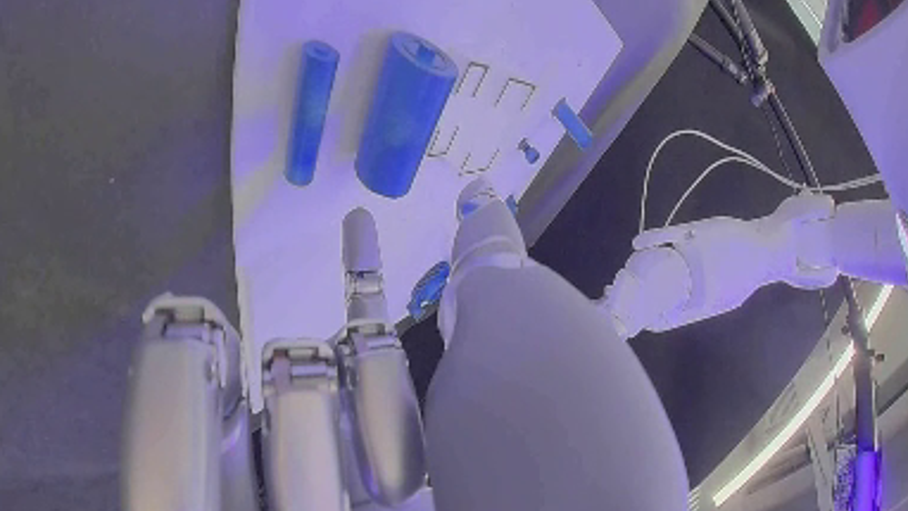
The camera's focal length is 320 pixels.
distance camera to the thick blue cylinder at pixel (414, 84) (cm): 12.1
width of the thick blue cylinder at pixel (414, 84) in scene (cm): 2.9
